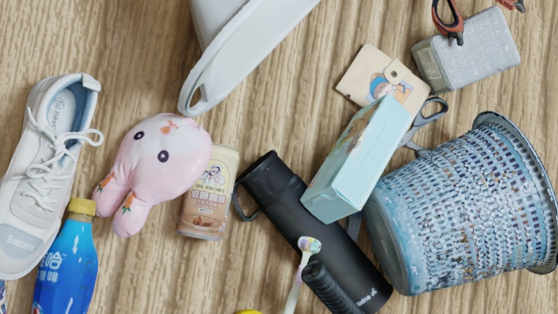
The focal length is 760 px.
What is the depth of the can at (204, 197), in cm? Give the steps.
Edges: (222, 145), (197, 238)
True size ≈ 11.9 cm
Apparent size = √((222 − 197)² + (238 − 145)²) = 96 px
Distance = focal length × true size / apparent size = 760 × 11.9 / 96 = 94.2 cm
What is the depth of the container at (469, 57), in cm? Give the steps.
Edges: (419, 70), (510, 32)
True size ≈ 13.9 cm
Apparent size = √((510 − 419)² + (70 − 32)²) = 99 px
Distance = focal length × true size / apparent size = 760 × 13.9 / 99 = 106.7 cm
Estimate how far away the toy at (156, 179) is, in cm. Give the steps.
Edges: (99, 216), (195, 121)
True size ≈ 15.9 cm
Apparent size = √((195 − 99)² + (216 − 121)²) = 135 px
Distance = focal length × true size / apparent size = 760 × 15.9 / 135 = 89.5 cm
